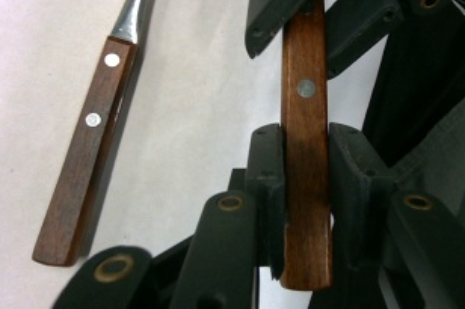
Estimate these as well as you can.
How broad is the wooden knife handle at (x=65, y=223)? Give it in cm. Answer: About 1.4 cm
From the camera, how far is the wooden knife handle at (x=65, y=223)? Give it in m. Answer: About 0.132 m
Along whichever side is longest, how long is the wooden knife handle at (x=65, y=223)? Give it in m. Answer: About 0.097 m
